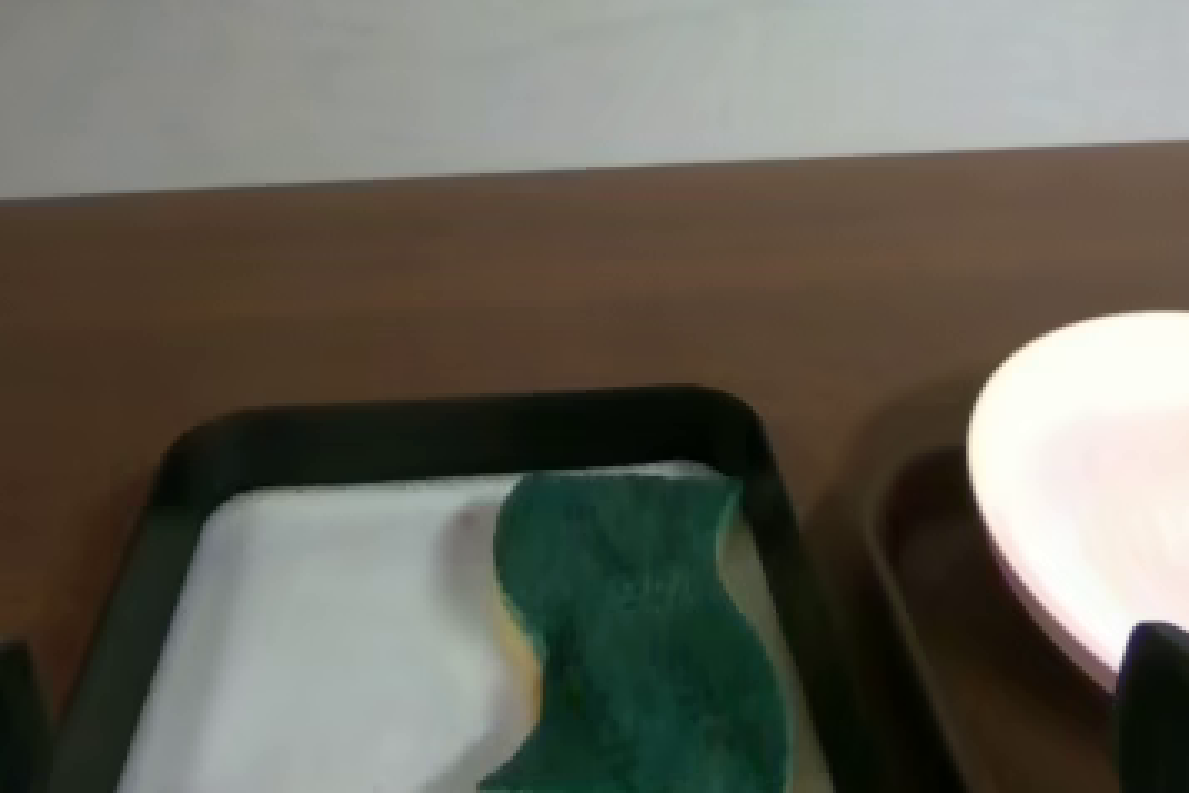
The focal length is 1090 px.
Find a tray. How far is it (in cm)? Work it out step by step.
Pixel: (294, 708)
Edges: (94, 646), (834, 646)
Size in pixels = 834 - 94 = 740 px
Physical size ≈ 20.4 cm
Depth = focal length × physical size / size in pixels = 1090 × 20.4 / 740 = 30.0 cm
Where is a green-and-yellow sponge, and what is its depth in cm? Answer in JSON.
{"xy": [641, 784], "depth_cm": 24.5}
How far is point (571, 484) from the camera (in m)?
0.331
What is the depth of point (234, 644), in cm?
31.2
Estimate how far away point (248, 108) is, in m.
0.603
